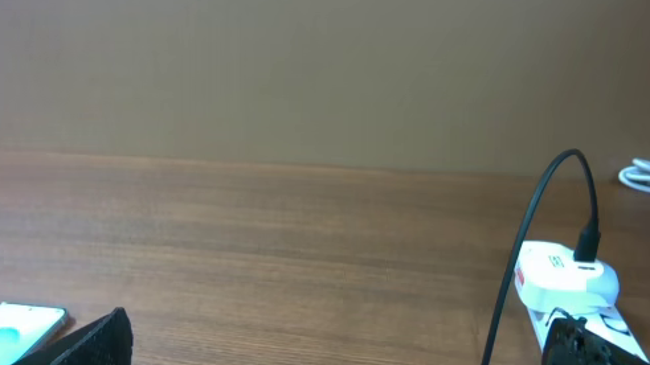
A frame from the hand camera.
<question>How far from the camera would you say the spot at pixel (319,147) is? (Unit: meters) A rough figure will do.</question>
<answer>Roughly 0.64 m</answer>
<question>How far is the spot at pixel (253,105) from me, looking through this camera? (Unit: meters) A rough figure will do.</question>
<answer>Roughly 0.63 m</answer>
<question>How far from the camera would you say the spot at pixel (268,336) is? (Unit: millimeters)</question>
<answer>Roughly 347 mm</answer>
